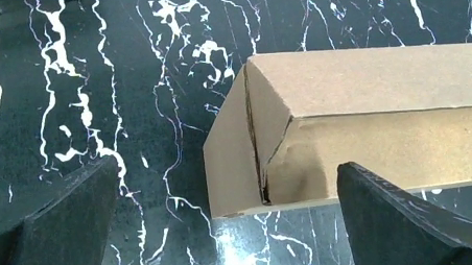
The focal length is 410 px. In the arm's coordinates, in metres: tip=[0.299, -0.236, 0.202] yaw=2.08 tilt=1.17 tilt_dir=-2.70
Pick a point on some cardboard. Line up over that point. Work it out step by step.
Cardboard: at (465, 98)
Where the gripper would land: (191, 209)
Offset right in the image ~ 0.085 m
Offset up in the image ~ 0.027 m
Image right, in the arm's axes = (cos(yaw), sin(yaw)) = (cos(2.08), sin(2.08)) = (-0.487, 0.873)
Image up, in the arm's axes = (-sin(yaw), cos(yaw)) = (-0.873, -0.487)
Move = offset right * image right + offset up * image up = 0.085 * (-0.487, 0.873) + 0.027 * (-0.873, -0.487) = (-0.065, 0.061) m
Goal = tip + move = (0.299, -0.236) + (-0.065, 0.061) = (0.234, -0.175) m
Length of the move = sqrt((-0.065)**2 + 0.061**2) = 0.089 m
Lined up already (within 0.02 m)? 0.089 >= 0.02, so no
